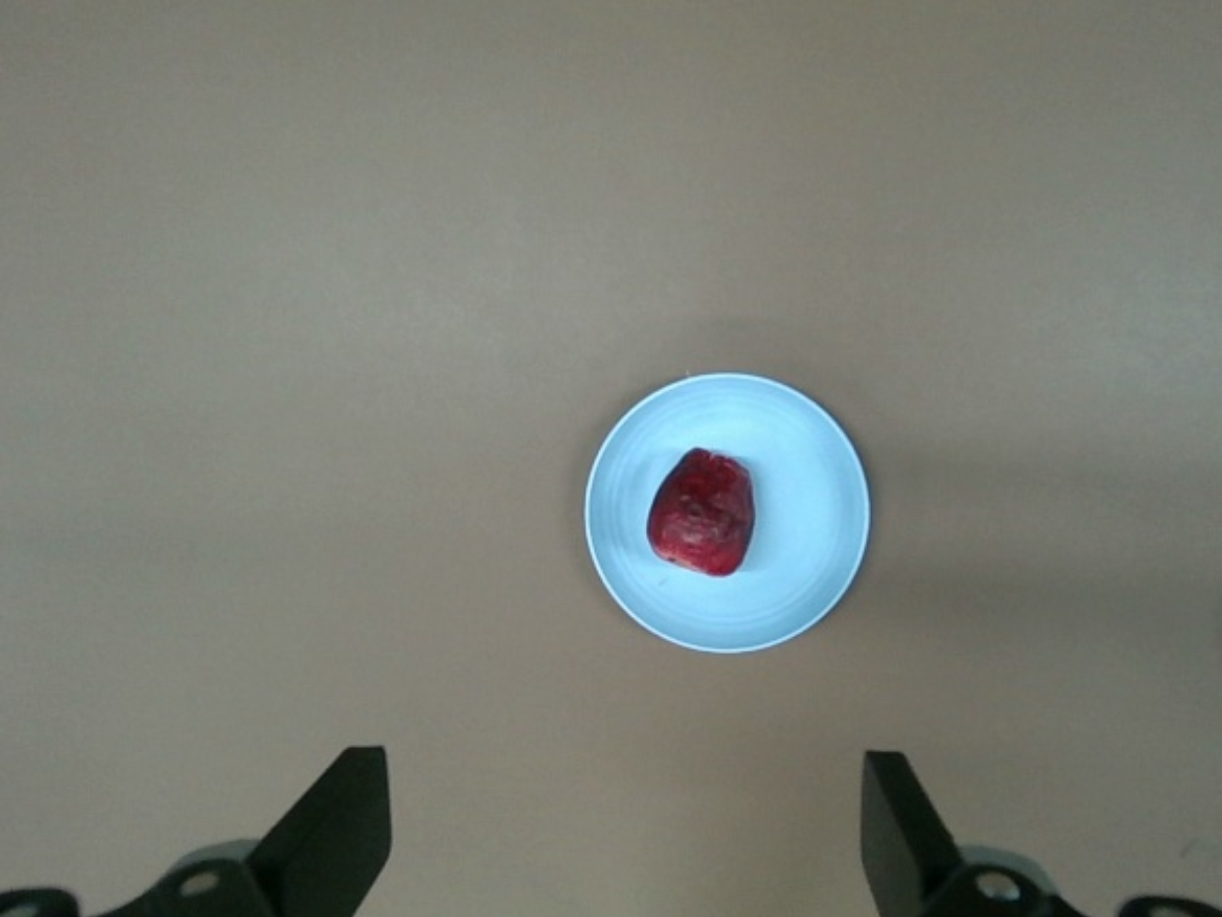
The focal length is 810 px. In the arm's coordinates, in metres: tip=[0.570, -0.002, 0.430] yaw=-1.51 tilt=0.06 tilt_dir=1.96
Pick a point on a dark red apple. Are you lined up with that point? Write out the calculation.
Dark red apple: at (699, 524)
Going straight down, the gripper lands at: (690, 532)
Error right in the picture ≈ 0.006 m
Error up in the picture ≈ 0.005 m
Picture right, in the arm's axes = (cos(yaw), sin(yaw)) = (cos(-1.51), sin(-1.51)) = (0.061, -0.998)
Picture up, in the arm's axes = (-sin(yaw), cos(yaw)) = (0.998, 0.061)
Move = error right × picture right + error up × picture up = 0.006 × (0.061, -0.998) + 0.005 × (0.998, 0.061) = (0.005, -0.006) m
Goal = tip + move = (0.570, -0.002) + (0.005, -0.006) = (0.575, -0.008) m
Distance to move = √(0.005² + (-0.006)²) = 0.008 m
Lined up (within 0.02 m)? 0.008 < 0.02, so yes
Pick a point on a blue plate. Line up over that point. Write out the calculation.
Blue plate: at (810, 495)
Going straight down, the gripper lands at: (690, 532)
Error right in the picture ≈ 0.083 m
Error up in the picture ≈ 0.013 m
Picture right, in the arm's axes = (cos(yaw), sin(yaw)) = (cos(-1.51), sin(-1.51)) = (0.061, -0.998)
Picture up, in the arm's axes = (-sin(yaw), cos(yaw)) = (0.998, 0.061)
Move = error right × picture right + error up × picture up = 0.083 × (0.061, -0.998) + 0.013 × (0.998, 0.061) = (0.018, -0.082) m
Goal = tip + move = (0.570, -0.002) + (0.018, -0.082) = (0.588, -0.084) m
Distance to move = √(0.018² + (-0.082)²) = 0.084 m
Lined up before moving (within 0.02 m)? 0.084 ≥ 0.02, so no
